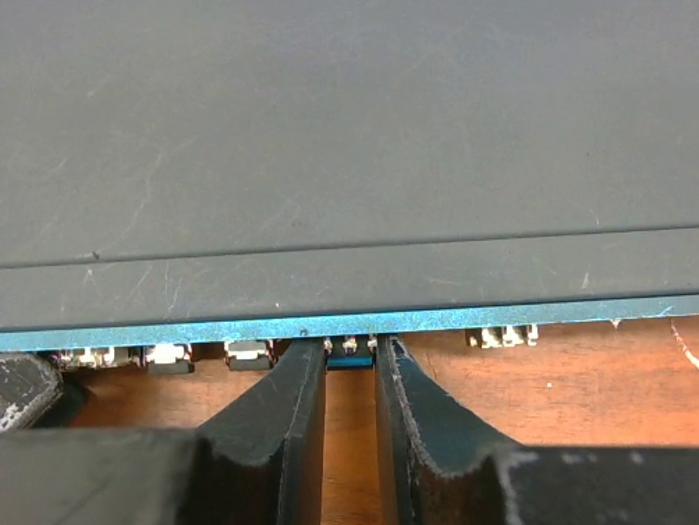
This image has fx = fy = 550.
> Say which is nearer to the lens: point <513, 169> or point <68, 422>.
Point <513, 169>
> What's the z-distance of point <422, 49> from the camera? Answer in centimeters.
14.1 cm
> Depth estimate for point <134, 314>, please. Answer in centimeters.
13.0 cm
